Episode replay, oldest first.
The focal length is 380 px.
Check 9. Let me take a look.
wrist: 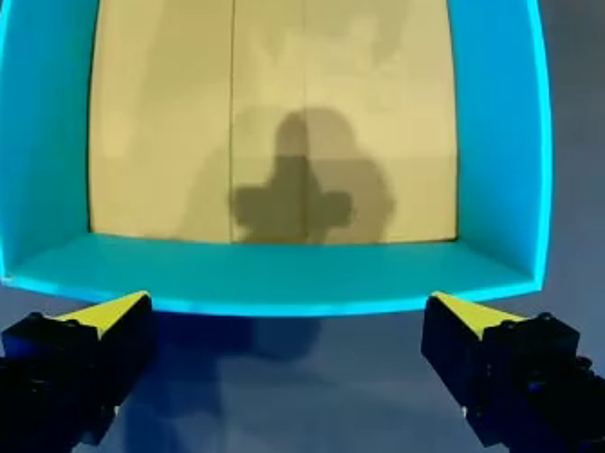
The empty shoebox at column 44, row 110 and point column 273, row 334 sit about 29cm from each other.
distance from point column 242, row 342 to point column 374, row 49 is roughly 31cm
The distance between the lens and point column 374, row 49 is 32cm.
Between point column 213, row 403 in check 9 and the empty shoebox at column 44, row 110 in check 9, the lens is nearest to the empty shoebox at column 44, row 110 in check 9.
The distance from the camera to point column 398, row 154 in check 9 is 33cm.
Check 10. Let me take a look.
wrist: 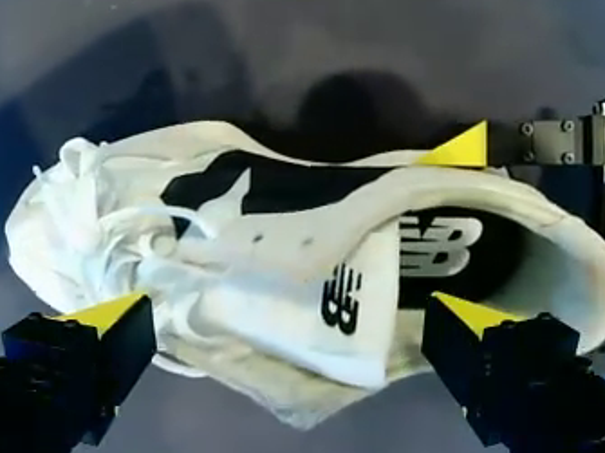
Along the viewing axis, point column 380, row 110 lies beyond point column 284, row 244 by 8cm.
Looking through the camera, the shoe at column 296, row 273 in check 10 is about 11cm away.
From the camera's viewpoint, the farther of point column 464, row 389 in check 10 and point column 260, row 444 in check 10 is point column 260, row 444 in check 10.
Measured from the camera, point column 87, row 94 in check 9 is 31cm away.
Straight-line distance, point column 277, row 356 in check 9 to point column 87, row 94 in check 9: 32cm.
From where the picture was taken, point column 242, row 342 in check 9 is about 37cm away.
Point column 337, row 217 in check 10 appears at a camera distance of 12cm.
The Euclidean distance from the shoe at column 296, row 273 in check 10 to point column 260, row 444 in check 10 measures 21cm.
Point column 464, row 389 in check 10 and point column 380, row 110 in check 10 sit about 15cm from each other.
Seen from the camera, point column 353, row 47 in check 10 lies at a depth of 19cm.
